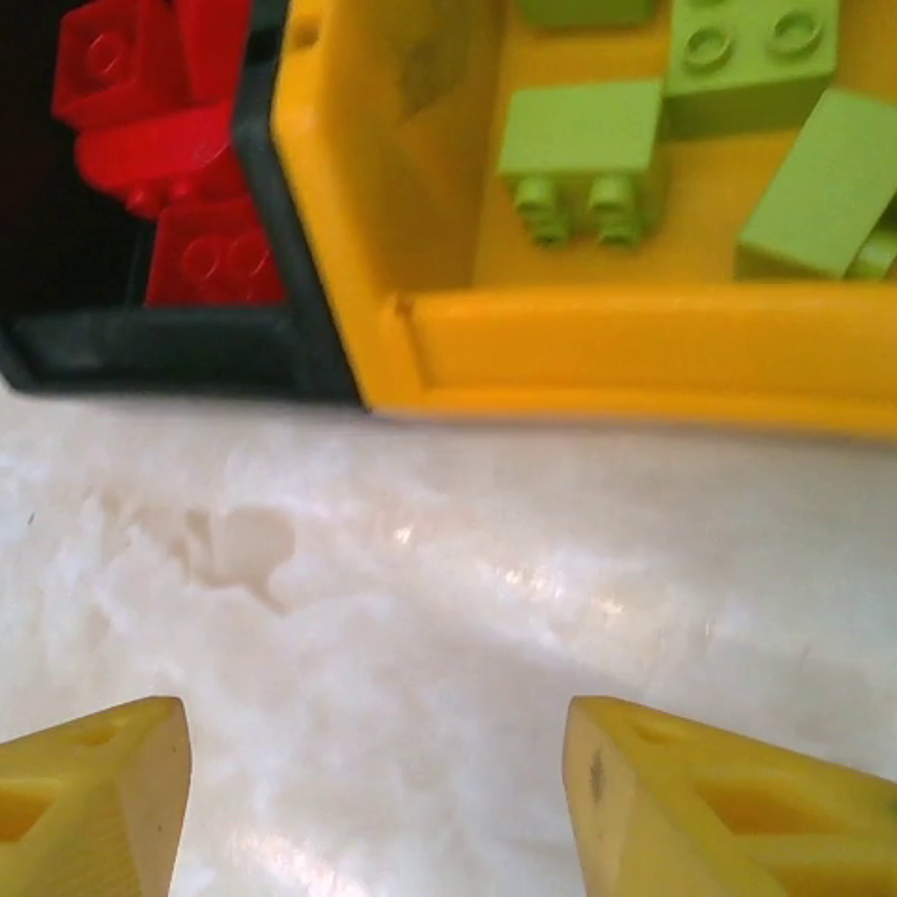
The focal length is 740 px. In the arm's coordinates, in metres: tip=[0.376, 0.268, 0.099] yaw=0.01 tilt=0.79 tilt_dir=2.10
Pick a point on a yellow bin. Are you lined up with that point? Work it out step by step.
Yellow bin: at (651, 346)
Where the gripper would land if it went straight down: (545, 681)
Offset right in the picture ≈ 0.033 m
Offset up in the picture ≈ 0.063 m
Picture right, in the arm's axes = (cos(yaw), sin(yaw)) = (cos(0.01), sin(0.01)) = (1.000, 0.010)
Picture up, in the arm's axes = (-sin(yaw), cos(yaw)) = (-0.010, 1.000)
Move = offset right * picture right + offset up * picture up = 0.033 * (1.000, 0.010) + 0.063 * (-0.010, 1.000) = (0.032, 0.063) m
Target = tip + move = (0.376, 0.268) + (0.032, 0.063) = (0.408, 0.331) m
Length of the move = sqrt(0.032^2 + 0.063^2) = 0.071 m
Lined up (within 0.02 m)? 0.071 >= 0.02, so no
